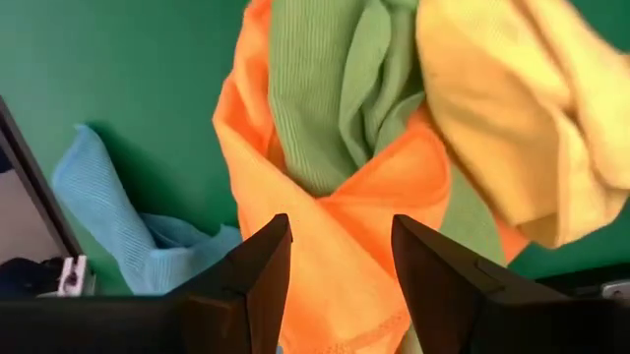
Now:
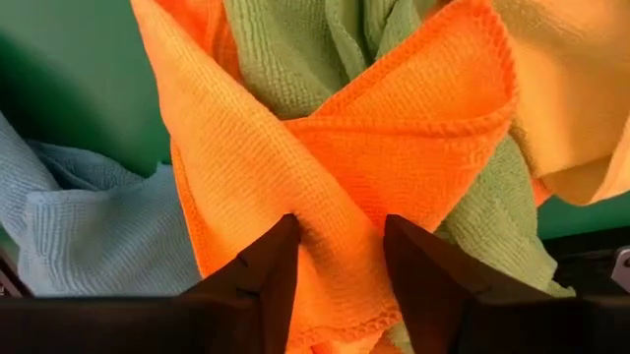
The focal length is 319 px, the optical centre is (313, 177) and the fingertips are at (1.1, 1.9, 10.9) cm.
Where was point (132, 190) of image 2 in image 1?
[205, 246]
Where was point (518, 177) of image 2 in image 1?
[487, 228]
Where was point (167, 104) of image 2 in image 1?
[241, 191]
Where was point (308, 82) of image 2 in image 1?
[330, 172]
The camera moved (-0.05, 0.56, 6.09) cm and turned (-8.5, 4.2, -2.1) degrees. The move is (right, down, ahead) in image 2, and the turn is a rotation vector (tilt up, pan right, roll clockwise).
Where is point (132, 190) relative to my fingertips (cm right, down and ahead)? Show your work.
Match in image 1: (205, 246)
Lens distortion: small
Corrected for the turn = (205, 246) rotated by (8.5, -4.2, 2.1) degrees = (179, 194)
Parallax in x = 179 - 132 = 47 px
Pixels from centre = 179 - 313 = -134 px
Depth = (focal length * move right - pixels from centre * move ahead) / parallax = (319 * (-0.05) - (-134) * 6.09) / 47 = (-15.95 - (-816.06)) / 47 = 800.11 / 47 = 17.0 cm
Right of the camera = (x - centre x) * depth / focal length = (132 - 313) * 17.0 / 319 = -9.6 cm
Down from the camera = (y - centre y) * depth / focal length = (190 - 177) * 17.0 / 319 = 0.7 cm
From the fingertips = (right, down, depth) - fingertips = (-9.6, 0.7, 17.0) - (1.1, 1.9, 10.9) = (-10.7, -1.2, 6.1) cm
Between the fingers? no
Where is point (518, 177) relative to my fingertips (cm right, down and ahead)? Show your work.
Match in image 1: (487, 228)
Lens distortion: small
Corrected for the turn = (487, 228) rotated by (8.5, -4.2, 2.1) degrees = (455, 185)
Parallax in x = 455 - 518 = -63 px
Pixels from centre = 455 - 313 = 142 px
Depth = (focal length * move right - pixels from centre * move ahead) / parallax = (319 * (-0.05) - 142 * 6.09) / (-63) = (-15.95 - 864.78) / (-63) = -880.73 / (-63) = 14.0 cm
Right of the camera = (x - centre x) * depth / focal length = (518 - 313) * 14.0 / 319 = 9.0 cm
Down from the camera = (y - centre y) * depth / focal length = (177 - 177) * 14.0 / 319 = 0.0 cm
From the fingertips = (right, down, depth) - fingertips = (9.0, 0.0, 14.0) - (1.1, 1.9, 10.9) = (7.9, -1.9, 3.1) cm
Between the fingers? no
